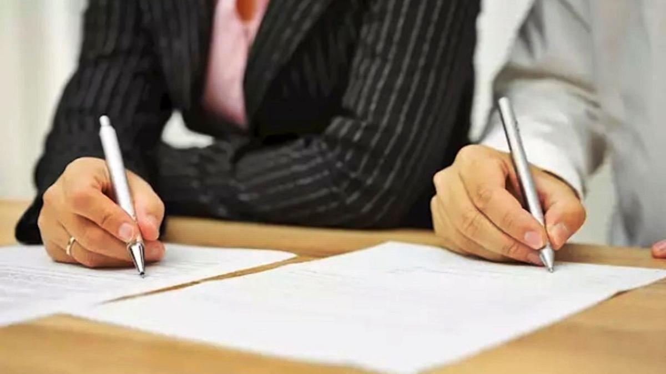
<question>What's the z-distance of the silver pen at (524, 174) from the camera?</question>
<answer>The camera is 97.7 centimetres from the silver pen at (524, 174).</answer>
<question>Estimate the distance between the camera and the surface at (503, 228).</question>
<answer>Looks like 95.9 centimetres.</answer>
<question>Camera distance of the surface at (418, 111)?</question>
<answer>Maybe 122.5 centimetres.</answer>
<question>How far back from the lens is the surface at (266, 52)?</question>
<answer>I'd estimate 128.7 centimetres.</answer>
